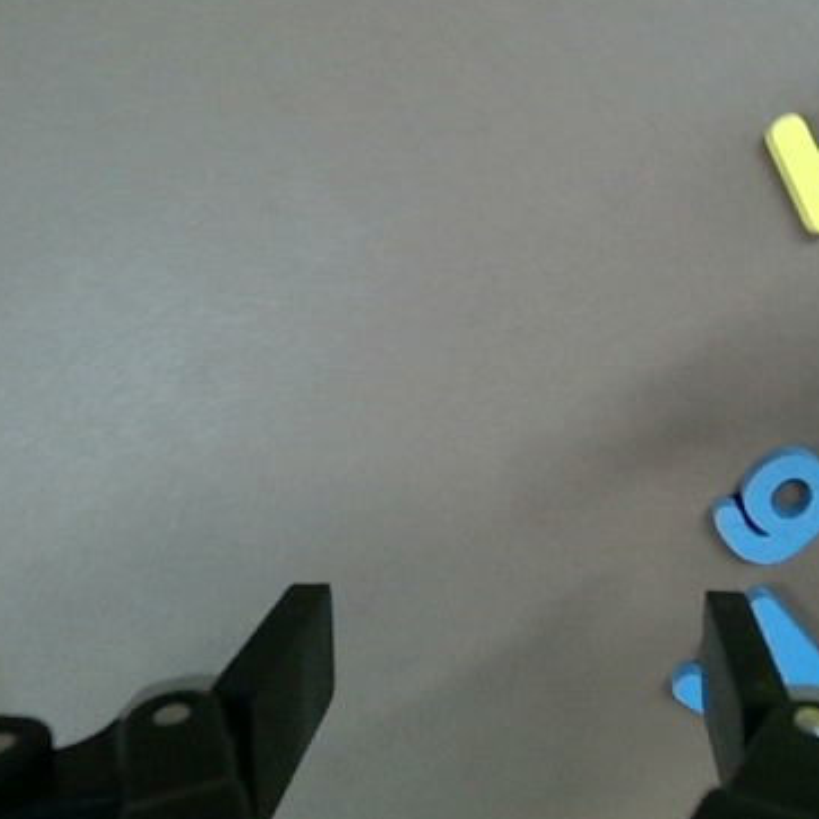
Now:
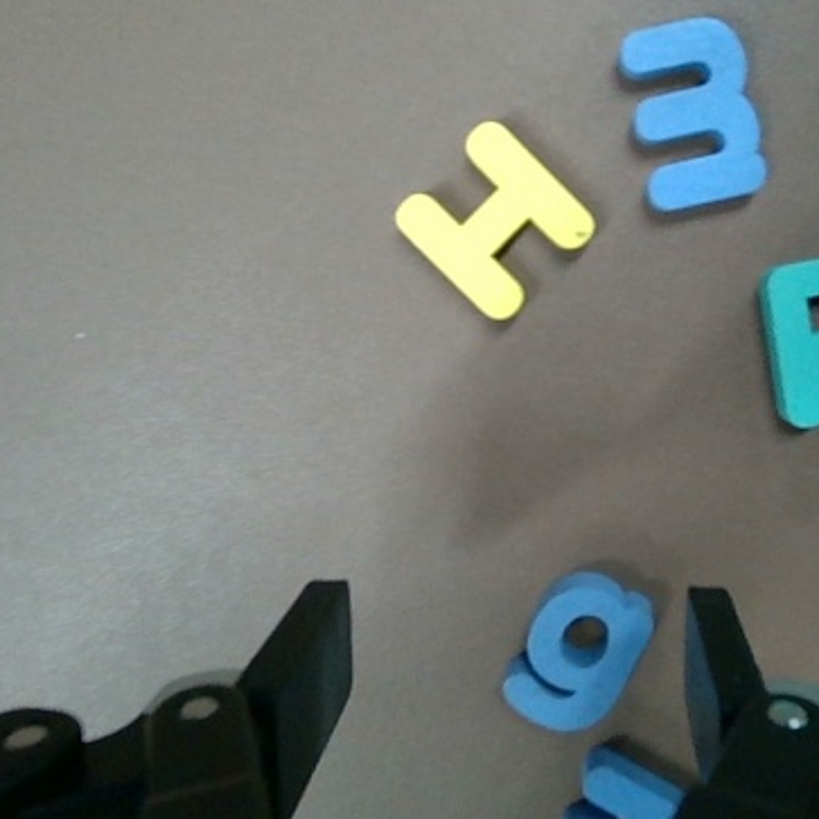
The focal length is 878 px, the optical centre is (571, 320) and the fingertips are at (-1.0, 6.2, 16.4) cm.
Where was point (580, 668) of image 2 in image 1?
[780, 518]
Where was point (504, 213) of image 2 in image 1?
out of view
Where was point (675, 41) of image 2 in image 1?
out of view
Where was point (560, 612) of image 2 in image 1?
[779, 470]
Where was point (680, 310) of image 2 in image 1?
out of view
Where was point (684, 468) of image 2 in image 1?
out of view
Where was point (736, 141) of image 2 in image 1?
out of view
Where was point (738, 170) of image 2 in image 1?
out of view
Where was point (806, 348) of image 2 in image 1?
out of view
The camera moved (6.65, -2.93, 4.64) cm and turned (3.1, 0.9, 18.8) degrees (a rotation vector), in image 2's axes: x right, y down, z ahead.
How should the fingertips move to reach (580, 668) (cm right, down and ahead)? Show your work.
Match in image 1: (780, 518)
Lens distortion: small
Without the rotation = (780, 518) rotated by (-3.1, -0.9, -18.8) degrees = (829, 490)
Shift in x = 829 - 580 = 249 px
Pixels from centre = 829 - 571 = 258 px
Depth = (focal length * move right - pixels from centre * move ahead) / shift = (878 * 6.65 - 258 * 4.64) / 249 = (5838.7 - 1197.12) / 249 = 4641.58 / 249 = 18.6 cm
Right of the camera = (x - centre x) * depth / focal length = (580 - 571) * 18.6 / 878 = 0.2 cm
Down from the camera = (y - centre y) * depth / focal length = (668 - 320) * 18.6 / 878 = 7.4 cm
Offset = (right, down, depth) - fingertips = (0.2, 7.4, 18.6) - (-1.0, 6.2, 16.4) = (1.2, 1.2, 2.2) cm
Would closing now pinch that exact spot? no
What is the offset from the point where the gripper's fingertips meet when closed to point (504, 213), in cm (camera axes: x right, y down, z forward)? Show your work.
Match in image 1: out of view, so can't triangulate
Depth by eye ~ 17.7 cm
Right of the camera = (x - centre x) * depth / focal length = (504 - 571) * 17.7 / 878 = -1.4 cm
Down from the camera = (y - centre y) * depth / focal length = (213 - 320) * 17.7 / 878 = -2.2 cm
Offset = (right, down, depth) - fingertips = (-1.4, -2.2, 17.7) - (-1.0, 6.2, 16.4) = (-0.4, -8.4, 1.3) cm
Would closing now pinch that exact spot? no
